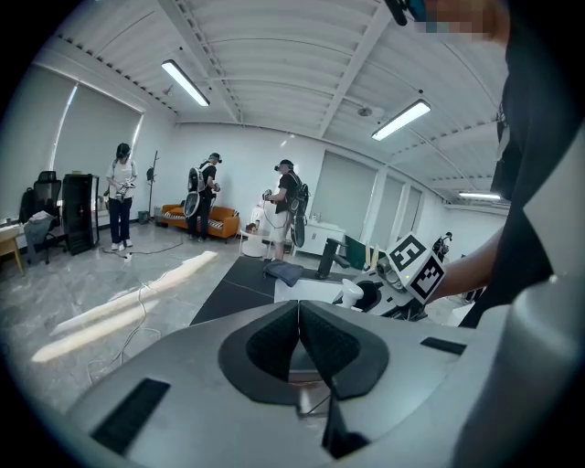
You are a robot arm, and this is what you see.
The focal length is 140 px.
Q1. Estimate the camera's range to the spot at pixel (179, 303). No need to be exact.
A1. 97 cm

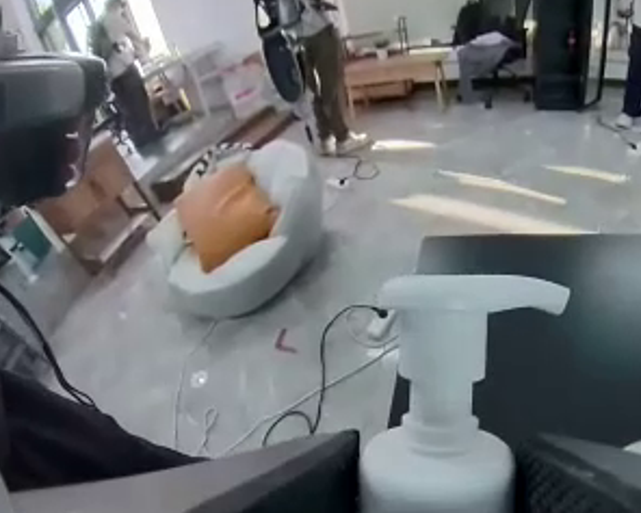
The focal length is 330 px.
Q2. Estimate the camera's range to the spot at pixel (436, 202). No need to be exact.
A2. 161 cm

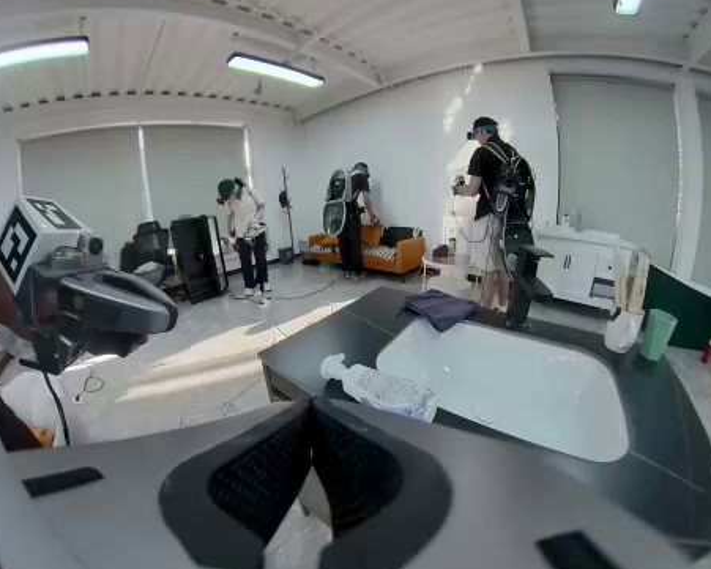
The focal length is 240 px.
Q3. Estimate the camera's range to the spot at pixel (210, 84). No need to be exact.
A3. 225 cm

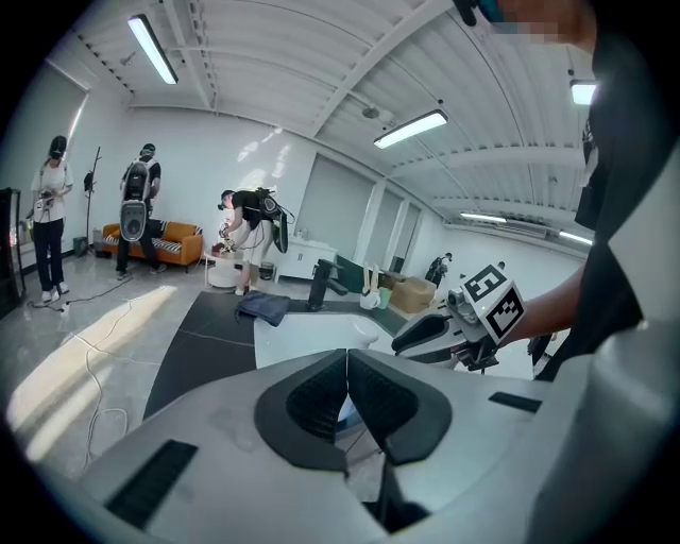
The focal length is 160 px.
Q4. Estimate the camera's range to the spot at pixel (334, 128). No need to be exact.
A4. 227 cm

